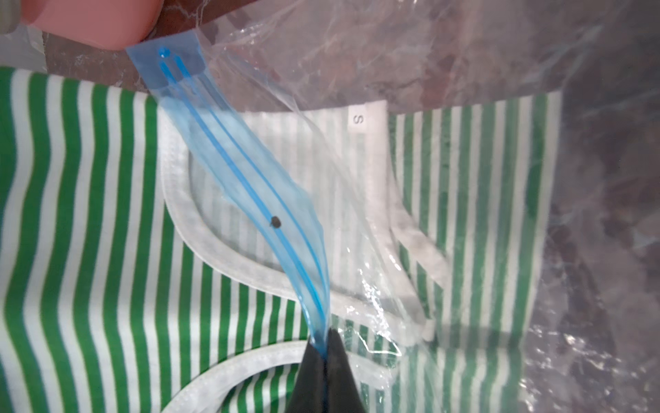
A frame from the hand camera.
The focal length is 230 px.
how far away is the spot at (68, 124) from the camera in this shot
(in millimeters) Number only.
104

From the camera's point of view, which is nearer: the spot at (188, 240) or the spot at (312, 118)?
spot at (188, 240)

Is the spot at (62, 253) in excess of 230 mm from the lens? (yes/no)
No.

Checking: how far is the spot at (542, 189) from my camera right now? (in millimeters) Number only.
113

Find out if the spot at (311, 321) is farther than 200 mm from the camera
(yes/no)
No.

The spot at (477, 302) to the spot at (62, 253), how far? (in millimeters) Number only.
209

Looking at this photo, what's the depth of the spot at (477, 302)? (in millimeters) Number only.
128

